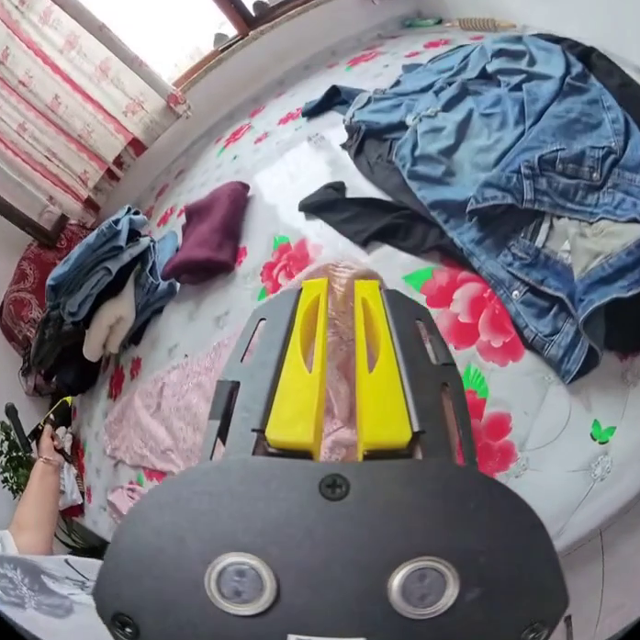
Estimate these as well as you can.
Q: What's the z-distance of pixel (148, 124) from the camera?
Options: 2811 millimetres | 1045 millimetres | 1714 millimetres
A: 1045 millimetres
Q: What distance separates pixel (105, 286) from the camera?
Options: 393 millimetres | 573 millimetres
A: 573 millimetres
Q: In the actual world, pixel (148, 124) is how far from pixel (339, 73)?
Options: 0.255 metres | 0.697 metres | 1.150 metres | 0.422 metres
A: 1.150 metres
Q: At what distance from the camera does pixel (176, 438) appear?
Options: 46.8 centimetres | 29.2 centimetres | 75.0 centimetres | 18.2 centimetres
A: 46.8 centimetres
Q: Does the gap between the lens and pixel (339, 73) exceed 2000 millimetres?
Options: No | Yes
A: No
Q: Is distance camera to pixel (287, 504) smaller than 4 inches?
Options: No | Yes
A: Yes
